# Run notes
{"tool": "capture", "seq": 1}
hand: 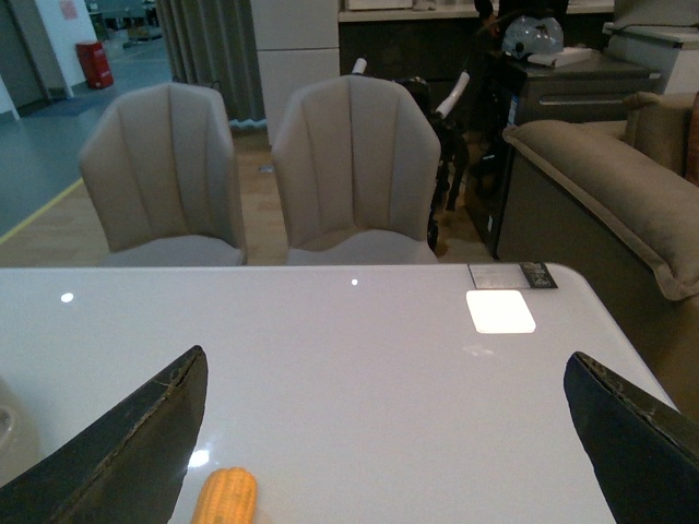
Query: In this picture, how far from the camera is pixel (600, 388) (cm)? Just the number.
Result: 8.7
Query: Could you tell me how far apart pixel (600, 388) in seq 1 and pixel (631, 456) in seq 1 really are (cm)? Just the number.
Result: 1.3
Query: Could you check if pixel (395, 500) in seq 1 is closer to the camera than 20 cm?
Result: no
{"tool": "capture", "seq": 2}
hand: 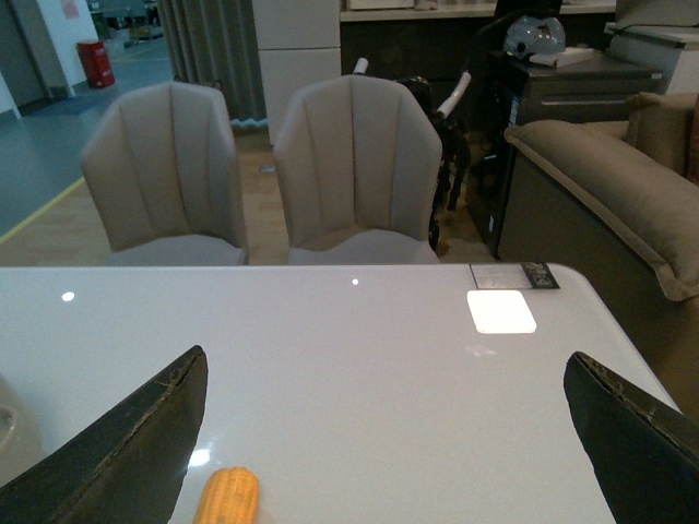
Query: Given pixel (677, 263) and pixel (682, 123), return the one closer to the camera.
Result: pixel (677, 263)
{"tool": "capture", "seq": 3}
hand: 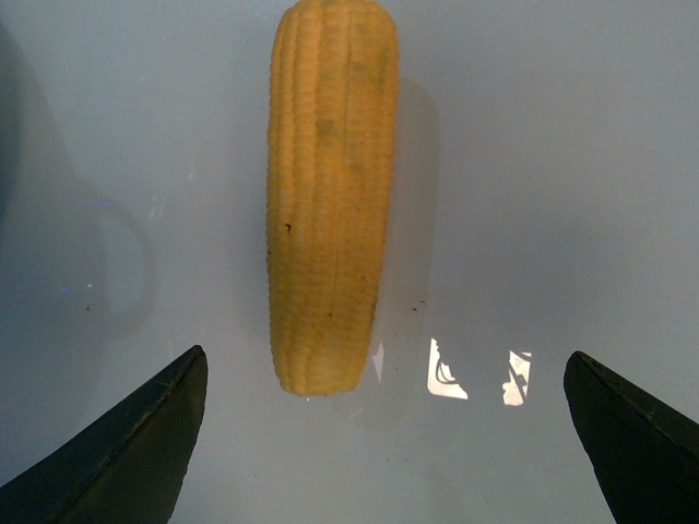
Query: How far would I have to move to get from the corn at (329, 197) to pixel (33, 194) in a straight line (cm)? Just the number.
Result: 18.8
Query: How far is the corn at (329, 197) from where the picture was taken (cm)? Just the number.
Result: 15.1
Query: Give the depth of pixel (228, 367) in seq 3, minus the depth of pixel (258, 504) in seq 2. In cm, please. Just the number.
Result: -20.2
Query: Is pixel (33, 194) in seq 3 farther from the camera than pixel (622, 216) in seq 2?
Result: no
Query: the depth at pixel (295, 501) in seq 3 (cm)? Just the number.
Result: 21.9
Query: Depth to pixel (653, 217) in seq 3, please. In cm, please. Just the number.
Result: 17.9
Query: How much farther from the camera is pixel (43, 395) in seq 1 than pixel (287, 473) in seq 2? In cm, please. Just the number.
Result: 9.5
